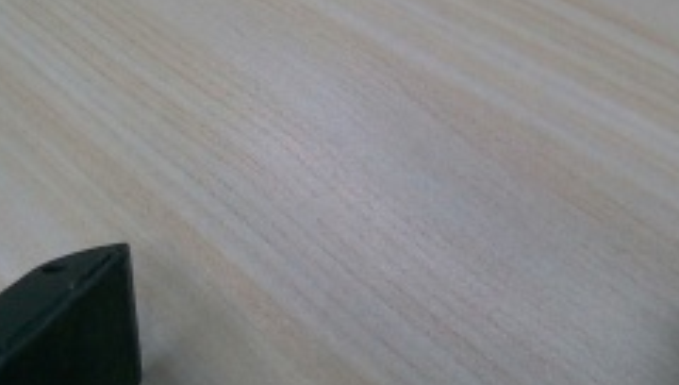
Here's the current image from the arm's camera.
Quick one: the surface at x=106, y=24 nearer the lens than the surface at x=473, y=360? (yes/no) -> no
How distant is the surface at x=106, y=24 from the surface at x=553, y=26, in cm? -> approx. 9.5cm
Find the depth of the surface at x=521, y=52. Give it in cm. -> approx. 12.6cm
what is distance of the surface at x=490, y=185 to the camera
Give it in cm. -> approx. 11.1cm
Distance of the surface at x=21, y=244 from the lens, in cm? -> approx. 11.0cm
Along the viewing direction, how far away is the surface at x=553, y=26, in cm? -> approx. 13.0cm
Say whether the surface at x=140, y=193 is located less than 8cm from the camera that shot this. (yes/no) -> no
